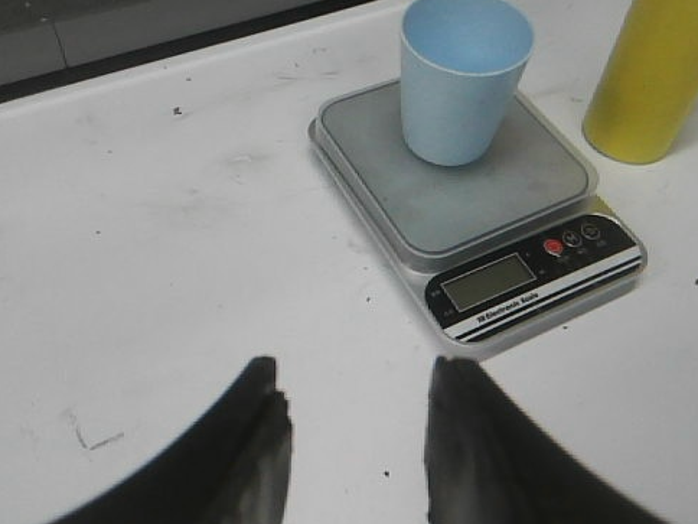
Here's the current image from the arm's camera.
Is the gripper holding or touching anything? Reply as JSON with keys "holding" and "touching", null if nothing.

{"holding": null, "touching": null}

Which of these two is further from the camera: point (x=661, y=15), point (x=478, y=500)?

Point (x=661, y=15)

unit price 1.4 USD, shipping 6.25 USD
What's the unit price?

The unit price is 1.4 USD.

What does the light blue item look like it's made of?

Probably plastic

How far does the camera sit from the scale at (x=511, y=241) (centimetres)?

Around 42.6 centimetres

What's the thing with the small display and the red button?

It's an electronic scale.

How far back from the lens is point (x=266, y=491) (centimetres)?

Around 10.0 centimetres

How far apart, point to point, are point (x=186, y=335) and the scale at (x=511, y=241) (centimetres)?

Around 19.9 centimetres

